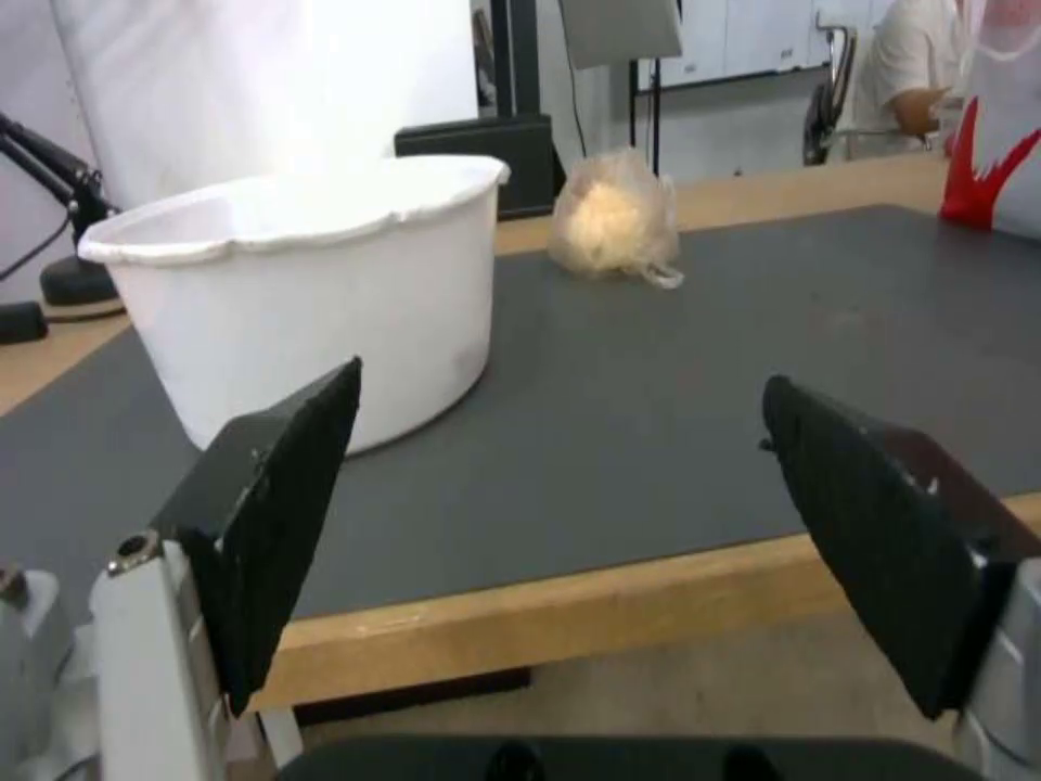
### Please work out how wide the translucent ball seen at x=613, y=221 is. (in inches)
The real-world width of the translucent ball seen at x=613, y=221 is close to 4.3 in.

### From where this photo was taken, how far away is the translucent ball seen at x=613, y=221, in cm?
Looking through the camera, the translucent ball seen at x=613, y=221 is about 44.9 cm away.

